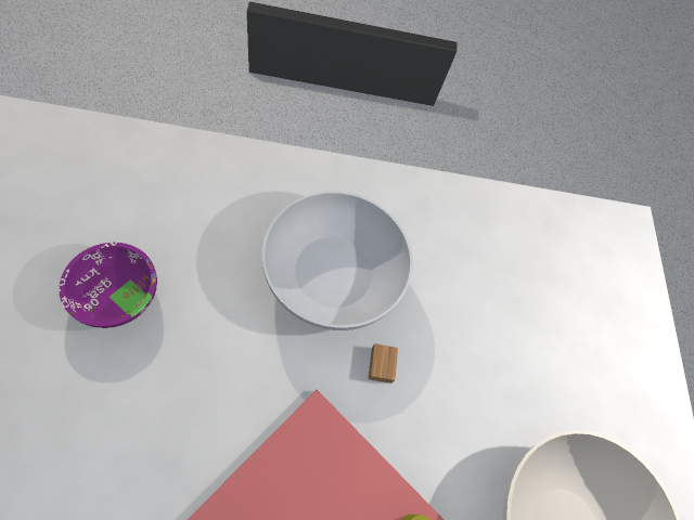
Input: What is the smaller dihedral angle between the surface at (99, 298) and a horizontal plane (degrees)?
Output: 0°
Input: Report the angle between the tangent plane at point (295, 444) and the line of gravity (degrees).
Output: 90°
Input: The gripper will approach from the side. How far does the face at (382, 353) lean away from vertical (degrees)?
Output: 90°
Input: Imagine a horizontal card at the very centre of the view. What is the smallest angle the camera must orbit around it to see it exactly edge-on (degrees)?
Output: 63°
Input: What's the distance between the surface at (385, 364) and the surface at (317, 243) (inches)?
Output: 5.7 in
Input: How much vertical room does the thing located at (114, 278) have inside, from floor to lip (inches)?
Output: 0.8 in
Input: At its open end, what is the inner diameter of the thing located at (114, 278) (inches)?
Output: 2.9 in
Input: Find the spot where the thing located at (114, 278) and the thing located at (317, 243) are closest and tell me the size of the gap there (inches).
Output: 3.9 in
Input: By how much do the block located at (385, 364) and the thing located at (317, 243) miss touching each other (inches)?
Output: 0.8 in
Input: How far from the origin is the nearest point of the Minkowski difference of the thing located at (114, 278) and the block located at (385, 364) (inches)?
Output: 8.2 in
